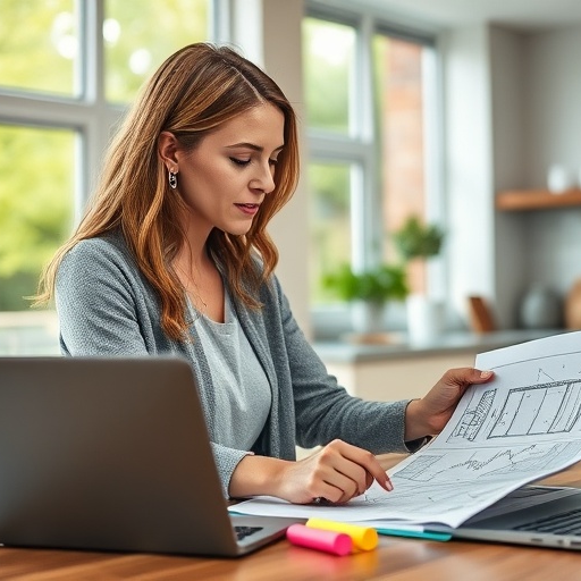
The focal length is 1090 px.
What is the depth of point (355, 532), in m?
1.08
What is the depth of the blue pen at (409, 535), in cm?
113.8
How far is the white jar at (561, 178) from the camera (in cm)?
563.3
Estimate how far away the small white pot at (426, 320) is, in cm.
529.3
